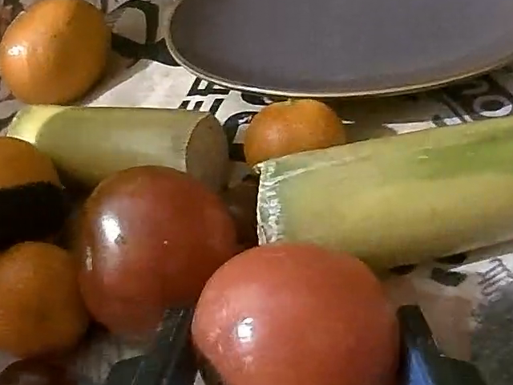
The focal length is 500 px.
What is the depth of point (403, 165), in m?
0.122
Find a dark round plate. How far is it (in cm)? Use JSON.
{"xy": [365, 9], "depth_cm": 24.3}
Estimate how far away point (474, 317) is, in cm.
12.4
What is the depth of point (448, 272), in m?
0.137
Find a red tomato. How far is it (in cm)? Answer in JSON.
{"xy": [293, 327], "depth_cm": 8.9}
